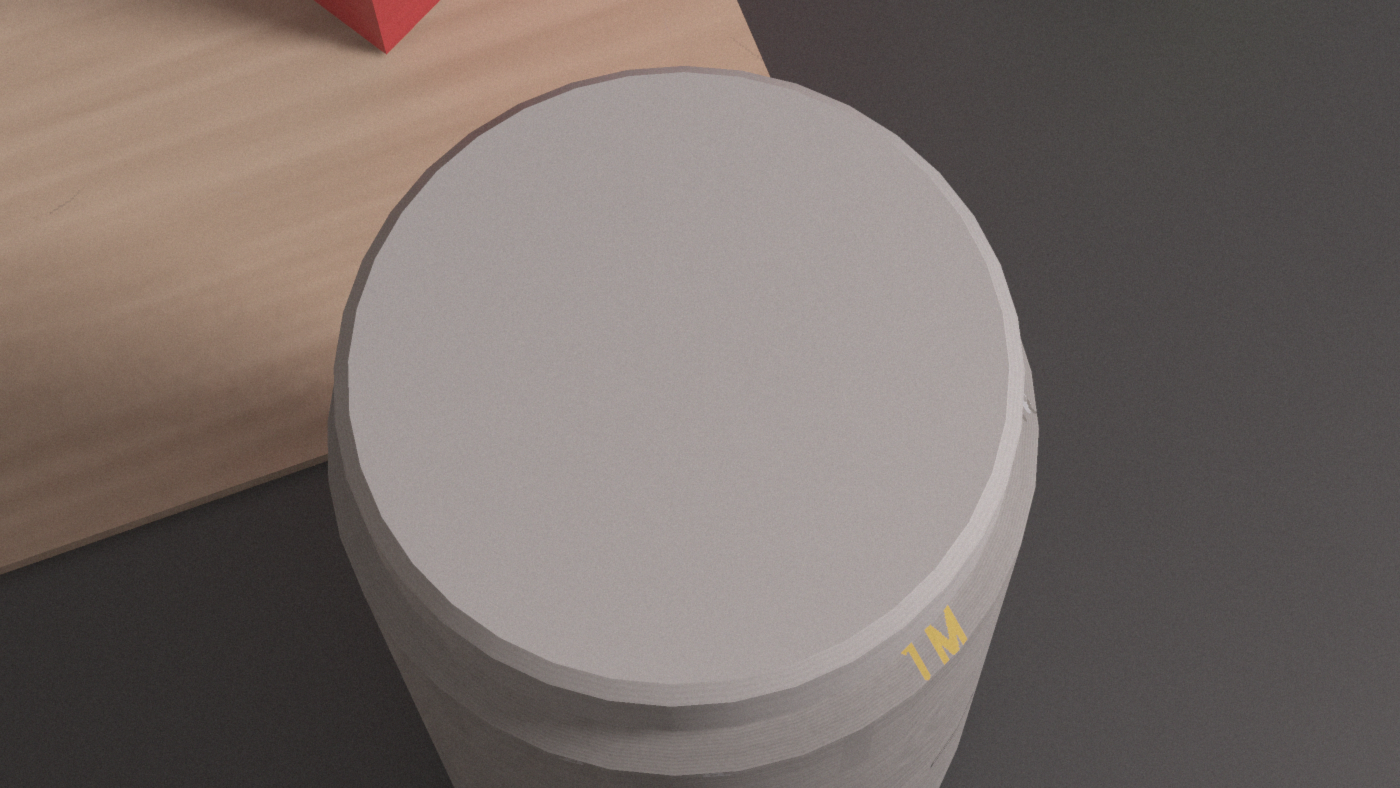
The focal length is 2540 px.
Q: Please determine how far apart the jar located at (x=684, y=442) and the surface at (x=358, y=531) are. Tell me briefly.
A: Somewhere around 4.4 cm.
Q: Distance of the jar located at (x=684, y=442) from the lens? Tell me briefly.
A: Estimated at 29.2 cm.
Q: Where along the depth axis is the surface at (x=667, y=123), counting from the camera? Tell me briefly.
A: I'd say 30.7 cm.
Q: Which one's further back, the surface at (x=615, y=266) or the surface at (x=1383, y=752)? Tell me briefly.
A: The farther one is the surface at (x=1383, y=752).
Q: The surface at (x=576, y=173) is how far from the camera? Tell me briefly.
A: Maybe 30.5 cm.
